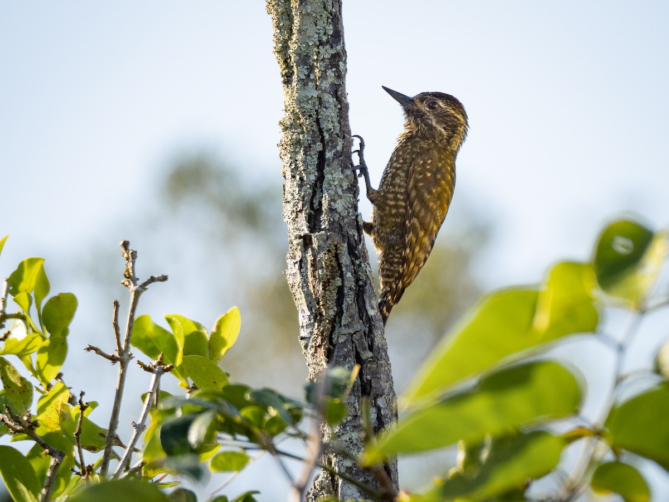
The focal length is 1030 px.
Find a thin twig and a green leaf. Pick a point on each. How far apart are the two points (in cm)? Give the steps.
Thin twig: pixel (124, 347), depth ≈ 57.5 cm
Green leaf: pixel (485, 409), depth ≈ 43.7 cm
Difference across the image ≈ 18.3 cm
Depth difference = 57.5 − 43.7 = 13.8 cm
Distance = √(difference across the image² + depth difference²) = √(18.3² + 13.8²) = 22.9 cm
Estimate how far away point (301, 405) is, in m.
0.483
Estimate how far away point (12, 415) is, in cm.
56.5
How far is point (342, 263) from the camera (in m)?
0.686
